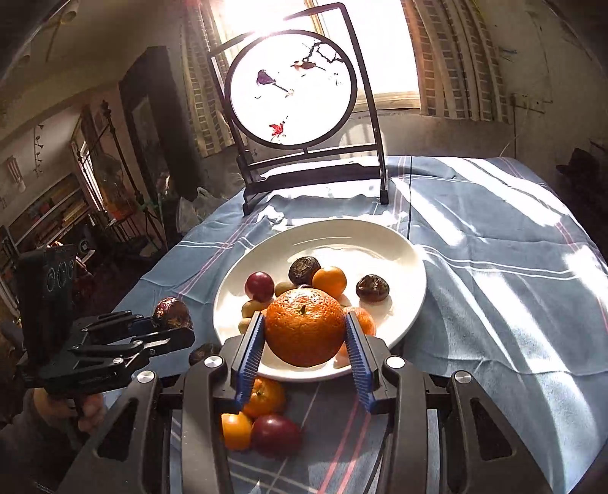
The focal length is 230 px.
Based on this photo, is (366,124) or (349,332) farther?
(366,124)

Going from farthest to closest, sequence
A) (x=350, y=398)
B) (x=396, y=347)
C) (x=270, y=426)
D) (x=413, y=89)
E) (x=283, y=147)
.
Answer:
(x=413, y=89) > (x=283, y=147) > (x=396, y=347) > (x=350, y=398) > (x=270, y=426)

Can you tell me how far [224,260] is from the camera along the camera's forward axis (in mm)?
394

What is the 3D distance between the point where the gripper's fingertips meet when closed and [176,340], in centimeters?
11.2

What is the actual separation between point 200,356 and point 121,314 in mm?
103

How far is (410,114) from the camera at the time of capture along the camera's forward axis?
2.874 ft

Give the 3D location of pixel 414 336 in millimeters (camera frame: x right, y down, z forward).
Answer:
(108, 77, 206)

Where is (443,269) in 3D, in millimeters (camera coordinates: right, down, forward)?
(170, 14, 253)

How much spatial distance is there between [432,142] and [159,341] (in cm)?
119.9

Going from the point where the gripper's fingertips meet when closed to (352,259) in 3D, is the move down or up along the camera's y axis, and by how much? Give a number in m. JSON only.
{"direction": "up", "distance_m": 0.035}

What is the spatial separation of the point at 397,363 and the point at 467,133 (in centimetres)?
116.3

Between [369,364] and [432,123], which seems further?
[432,123]

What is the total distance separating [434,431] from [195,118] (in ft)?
4.806

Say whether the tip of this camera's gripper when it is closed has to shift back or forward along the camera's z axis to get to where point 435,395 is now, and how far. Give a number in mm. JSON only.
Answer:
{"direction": "back", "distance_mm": 66}

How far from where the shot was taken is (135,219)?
209.1 cm

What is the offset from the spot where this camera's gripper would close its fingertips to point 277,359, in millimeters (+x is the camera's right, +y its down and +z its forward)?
(-30, 66, 94)

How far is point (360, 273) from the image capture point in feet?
0.967

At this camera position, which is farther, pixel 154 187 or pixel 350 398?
pixel 154 187

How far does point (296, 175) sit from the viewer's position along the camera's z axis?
555mm

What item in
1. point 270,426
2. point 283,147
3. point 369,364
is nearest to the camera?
point 369,364

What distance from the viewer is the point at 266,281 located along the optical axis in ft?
0.935

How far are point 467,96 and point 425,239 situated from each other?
0.844 meters

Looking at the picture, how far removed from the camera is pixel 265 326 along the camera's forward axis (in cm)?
11.7

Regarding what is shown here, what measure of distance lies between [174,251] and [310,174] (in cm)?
37.7

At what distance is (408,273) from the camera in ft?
0.822

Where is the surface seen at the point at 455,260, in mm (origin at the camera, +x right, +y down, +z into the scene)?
(204, 3, 274)

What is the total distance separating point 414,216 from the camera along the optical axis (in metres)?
0.381
